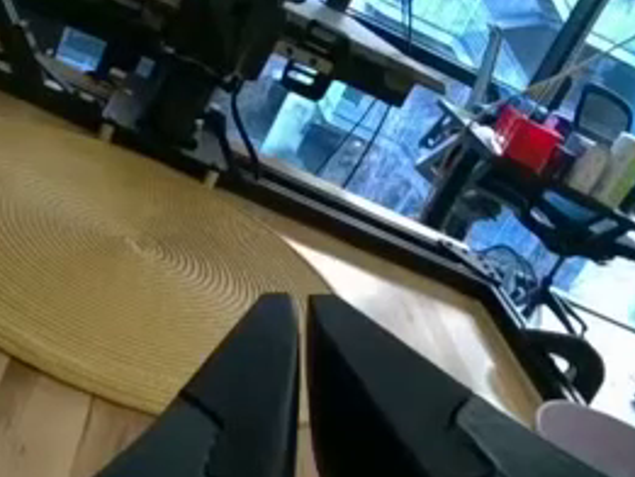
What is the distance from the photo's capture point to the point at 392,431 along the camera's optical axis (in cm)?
7.0

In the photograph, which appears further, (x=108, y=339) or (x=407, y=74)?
(x=407, y=74)

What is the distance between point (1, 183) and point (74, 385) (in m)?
0.21

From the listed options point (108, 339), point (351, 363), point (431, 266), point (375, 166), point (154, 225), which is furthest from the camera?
point (375, 166)

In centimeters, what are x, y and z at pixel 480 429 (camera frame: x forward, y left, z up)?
(7.1, -1.4, -1.6)

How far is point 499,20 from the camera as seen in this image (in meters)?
3.60

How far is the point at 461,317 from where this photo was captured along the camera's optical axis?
769mm

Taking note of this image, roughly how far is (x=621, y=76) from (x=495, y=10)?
69.4 cm

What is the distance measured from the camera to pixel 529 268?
3.79m

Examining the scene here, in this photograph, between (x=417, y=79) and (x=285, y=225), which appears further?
(x=417, y=79)

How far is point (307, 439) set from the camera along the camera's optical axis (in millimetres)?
429

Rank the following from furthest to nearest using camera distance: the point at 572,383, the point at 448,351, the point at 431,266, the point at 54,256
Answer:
the point at 431,266
the point at 572,383
the point at 448,351
the point at 54,256

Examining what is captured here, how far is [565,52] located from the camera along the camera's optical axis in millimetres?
3684

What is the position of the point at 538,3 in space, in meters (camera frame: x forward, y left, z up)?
(3.590, -0.977, 1.052)

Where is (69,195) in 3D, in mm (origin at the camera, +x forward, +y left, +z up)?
(567, 183, 31)

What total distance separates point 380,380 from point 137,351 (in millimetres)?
375

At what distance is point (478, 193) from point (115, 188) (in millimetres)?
2788

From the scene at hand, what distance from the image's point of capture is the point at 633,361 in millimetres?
3979

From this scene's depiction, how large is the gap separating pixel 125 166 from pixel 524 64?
10.739ft

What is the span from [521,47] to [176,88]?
10.422ft

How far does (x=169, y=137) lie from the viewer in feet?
2.44

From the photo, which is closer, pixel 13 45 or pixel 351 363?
pixel 351 363

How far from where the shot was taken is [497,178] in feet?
10.44
